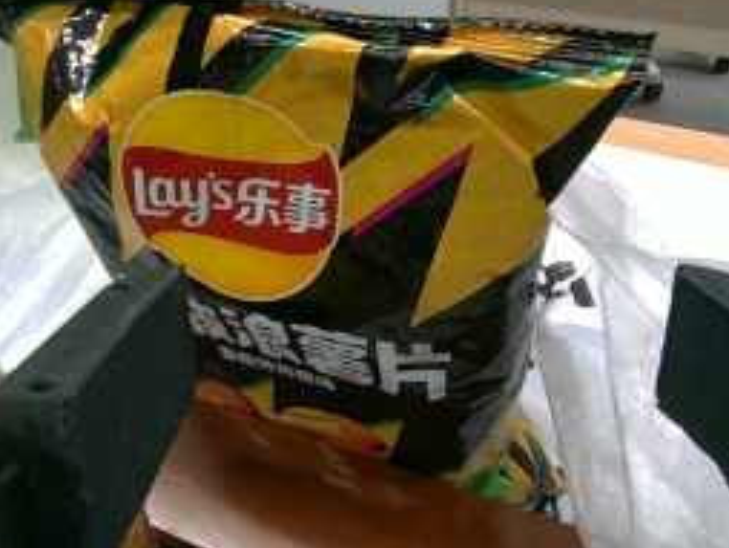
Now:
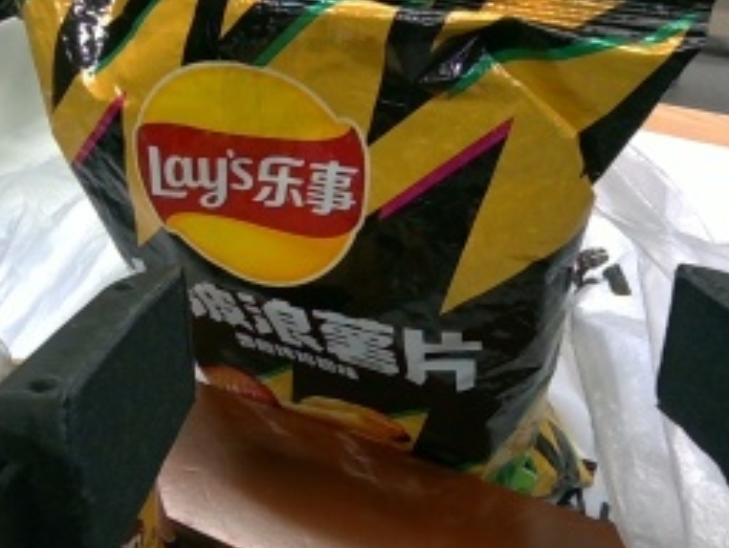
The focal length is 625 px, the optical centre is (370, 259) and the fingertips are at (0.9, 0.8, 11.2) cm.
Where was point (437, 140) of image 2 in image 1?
[404, 164]
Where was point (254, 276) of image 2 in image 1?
[233, 291]
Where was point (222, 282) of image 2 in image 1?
[203, 297]
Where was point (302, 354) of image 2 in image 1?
[282, 366]
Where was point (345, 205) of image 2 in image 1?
[320, 224]
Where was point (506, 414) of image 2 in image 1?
[478, 423]
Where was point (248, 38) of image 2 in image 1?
[226, 69]
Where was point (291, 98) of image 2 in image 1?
[268, 125]
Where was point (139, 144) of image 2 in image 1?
[124, 167]
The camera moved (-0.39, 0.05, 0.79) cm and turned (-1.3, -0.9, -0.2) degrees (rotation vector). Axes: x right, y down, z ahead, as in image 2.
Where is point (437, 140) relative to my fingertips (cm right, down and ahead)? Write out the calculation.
In image 1: (404, 164)
Lens distortion: small
Corrected for the turn = (404, 164) rotated by (1.3, 0.9, 0.2) degrees = (414, 149)
Parallax in x = 414 - 437 = -23 px
Pixels from centre = 414 - 370 = 44 px
Depth = (focal length × move right - pixels from centre × move ahead) / parallax = (625 × (-0.39) - 44 × 0.79) / (-23) = (-243.75 - 34.76) / (-23) = -278.51 / (-23) = 12.1 cm
Right of the camera = (x - centre x) × depth / focal length = (437 - 370) × 12.1 / 625 = 1.3 cm
Down from the camera = (y - centre y) × depth / focal length = (140 - 259) × 12.1 / 625 = -2.3 cm
Offset = (right, down, depth) - fingertips = (1.3, -2.3, 12.1) - (0.9, 0.8, 11.2) = (0.4, -3.1, 0.9) cm
If I closed now, would that point be between the fingertips? no
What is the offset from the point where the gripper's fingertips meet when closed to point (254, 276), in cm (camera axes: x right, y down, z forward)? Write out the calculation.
In image 1: (233, 291)
Lens distortion: small, but there's too little parallax to triangulate reliably
Estimated depth ≈ 16.2 cm
Right of the camera = (x - centre x) × depth / focal length = (254 - 370) × 16.2 / 625 = -3.0 cm
Down from the camera = (y - centre y) × depth / focal length = (276 - 259) × 16.2 / 625 = 0.4 cm
Offset = (right, down, depth) - fingertips = (-3.0, 0.4, 16.2) - (0.9, 0.8, 11.2) = (-3.9, -0.4, 5.0) cm
If I closed now, would that point be between the fingertips? no
